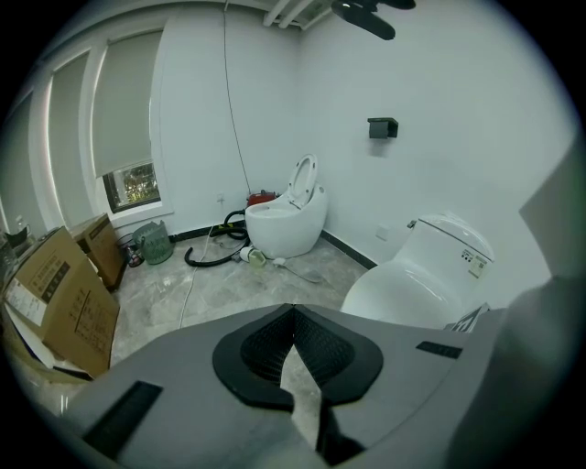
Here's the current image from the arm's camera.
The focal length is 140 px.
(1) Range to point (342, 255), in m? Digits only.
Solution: 1.27
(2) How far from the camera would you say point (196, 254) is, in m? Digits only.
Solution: 1.17
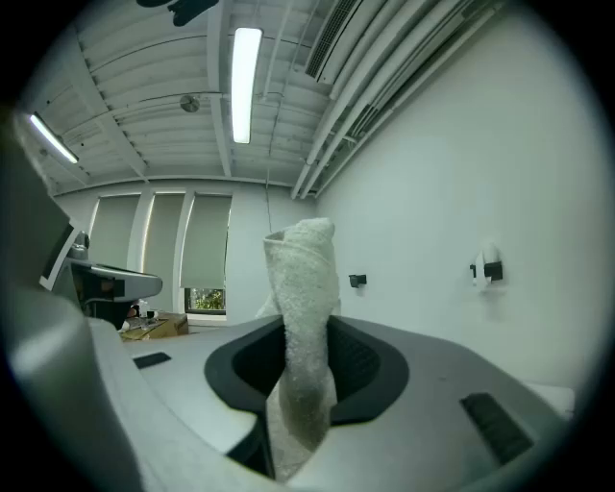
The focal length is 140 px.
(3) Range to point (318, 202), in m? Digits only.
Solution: 2.69
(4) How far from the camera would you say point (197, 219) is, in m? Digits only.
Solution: 2.14
